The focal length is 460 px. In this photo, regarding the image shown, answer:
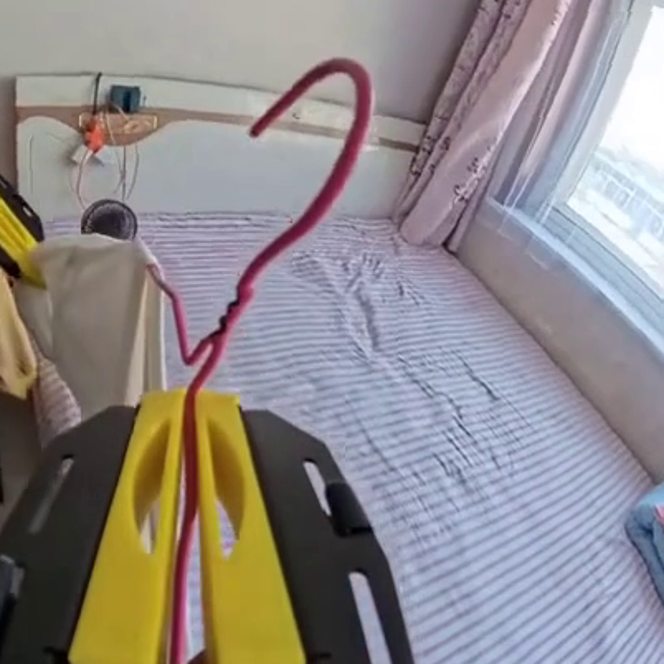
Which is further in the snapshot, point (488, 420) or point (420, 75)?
point (420, 75)

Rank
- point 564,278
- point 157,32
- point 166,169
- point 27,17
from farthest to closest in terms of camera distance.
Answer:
point 564,278, point 166,169, point 157,32, point 27,17

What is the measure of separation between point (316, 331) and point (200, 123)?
96.3cm

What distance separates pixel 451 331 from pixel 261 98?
1.24 metres

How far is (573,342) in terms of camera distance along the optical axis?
212.5 cm

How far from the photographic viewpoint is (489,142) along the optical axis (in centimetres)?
220.9

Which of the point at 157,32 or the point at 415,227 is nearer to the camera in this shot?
the point at 157,32

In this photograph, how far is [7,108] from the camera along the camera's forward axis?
50.50 inches

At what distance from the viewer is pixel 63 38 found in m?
1.27

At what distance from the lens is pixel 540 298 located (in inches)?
88.54

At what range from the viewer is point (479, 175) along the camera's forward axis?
234.0 centimetres

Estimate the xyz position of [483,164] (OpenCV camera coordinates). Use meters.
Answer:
(0.787, -0.832, 2.274)

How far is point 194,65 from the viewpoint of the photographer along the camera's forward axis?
5.304ft

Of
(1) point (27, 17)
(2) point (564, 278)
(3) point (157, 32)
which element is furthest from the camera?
(2) point (564, 278)

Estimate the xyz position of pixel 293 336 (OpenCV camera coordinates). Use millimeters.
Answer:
(-128, 12, 1558)

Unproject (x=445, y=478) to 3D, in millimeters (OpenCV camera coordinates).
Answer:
(343, 407, 1309)

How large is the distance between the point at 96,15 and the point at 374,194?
5.274 ft

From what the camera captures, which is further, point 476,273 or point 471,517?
point 476,273

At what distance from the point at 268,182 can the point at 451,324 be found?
3.359 feet

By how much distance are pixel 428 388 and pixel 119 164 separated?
1.43 metres

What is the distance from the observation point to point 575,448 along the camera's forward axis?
5.557 feet

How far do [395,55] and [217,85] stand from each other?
36.51 inches

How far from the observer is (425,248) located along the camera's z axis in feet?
8.39
